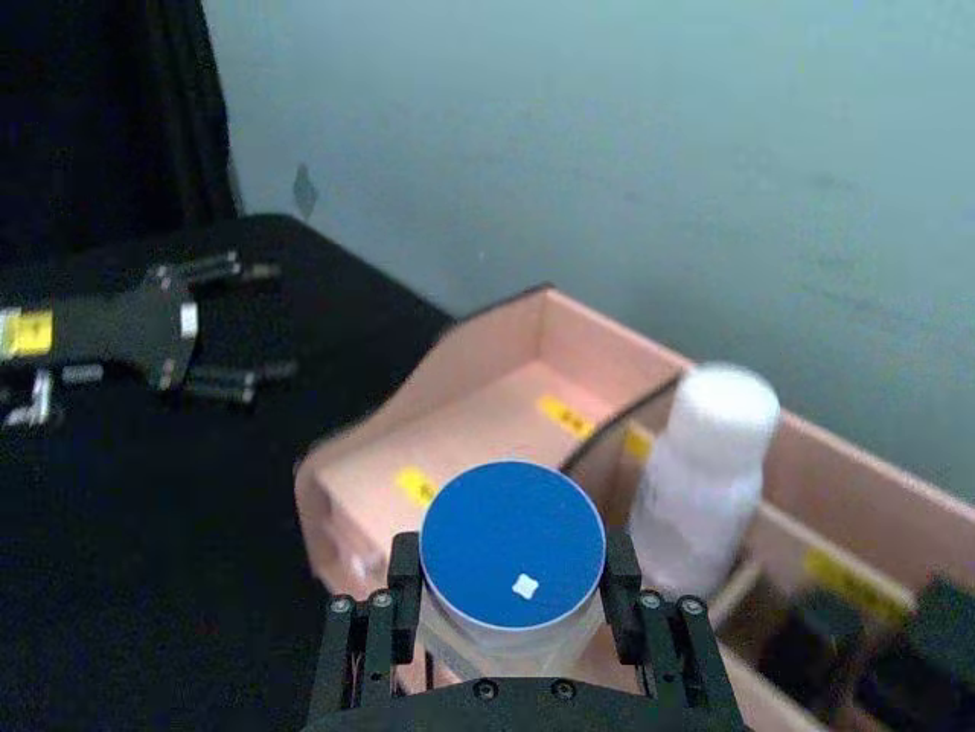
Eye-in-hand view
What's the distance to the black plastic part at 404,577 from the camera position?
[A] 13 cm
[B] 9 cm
[A]
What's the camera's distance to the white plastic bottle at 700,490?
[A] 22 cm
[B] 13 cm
[A]
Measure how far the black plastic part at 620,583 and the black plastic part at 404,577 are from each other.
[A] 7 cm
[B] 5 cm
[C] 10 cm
[B]
